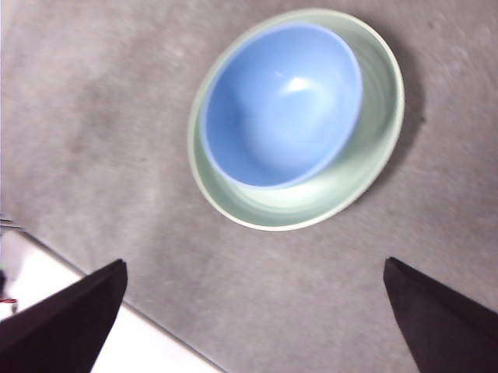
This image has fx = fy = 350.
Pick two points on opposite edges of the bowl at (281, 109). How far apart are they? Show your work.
Actual span ≈ 13.6 cm
Edges: (242, 184), (321, 26)
Span in the image = √((321 − 242)² + (184 − 26)²) = 177 px
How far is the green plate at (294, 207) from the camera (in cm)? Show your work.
Actual span ≈ 19.7 cm
Edges: (227, 216), (365, 23)
Span in the image = √((365 − 227)² + (216 − 23)²) = 237 px
Distance from the camera = focal length × actual span ÷ span in the image = 350 × 19.7 ÷ 237 = 29.1 cm
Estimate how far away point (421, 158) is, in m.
0.268
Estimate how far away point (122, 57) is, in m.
0.472
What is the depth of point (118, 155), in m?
0.439
